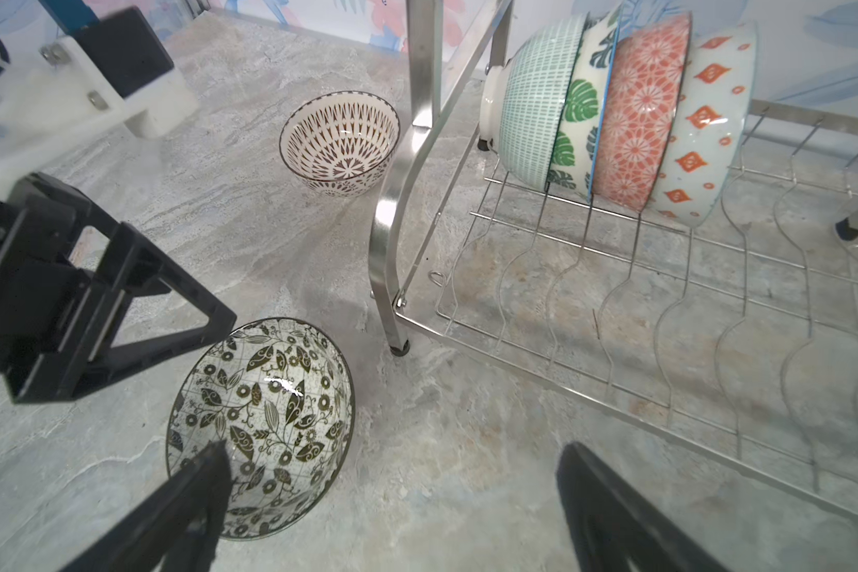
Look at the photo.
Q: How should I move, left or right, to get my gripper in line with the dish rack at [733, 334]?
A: right
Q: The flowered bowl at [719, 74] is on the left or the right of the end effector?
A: right
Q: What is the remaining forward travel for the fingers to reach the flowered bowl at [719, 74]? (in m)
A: around 0.145 m
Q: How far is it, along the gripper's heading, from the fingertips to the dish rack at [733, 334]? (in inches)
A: around 5.8 in
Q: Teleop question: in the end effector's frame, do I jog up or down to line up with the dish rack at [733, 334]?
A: down
